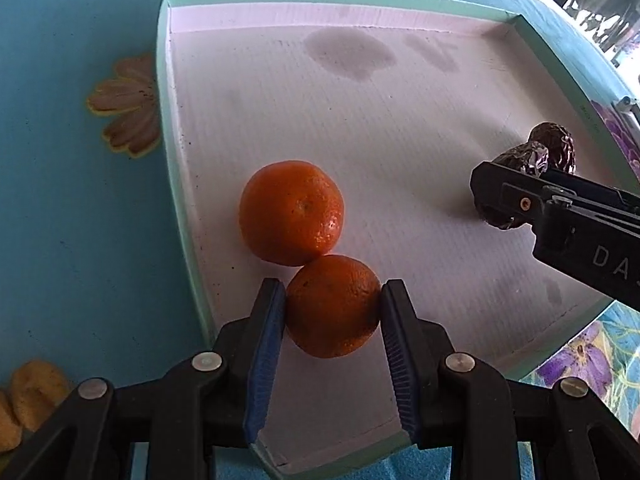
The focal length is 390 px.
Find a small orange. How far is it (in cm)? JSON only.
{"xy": [333, 306], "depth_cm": 11.7}
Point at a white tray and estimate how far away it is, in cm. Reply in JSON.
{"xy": [384, 122], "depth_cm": 20.9}
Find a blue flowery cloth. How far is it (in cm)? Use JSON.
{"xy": [7, 97], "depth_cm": 15.2}
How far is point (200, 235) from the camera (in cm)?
14.8
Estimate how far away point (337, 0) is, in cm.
22.9
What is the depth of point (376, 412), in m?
0.13
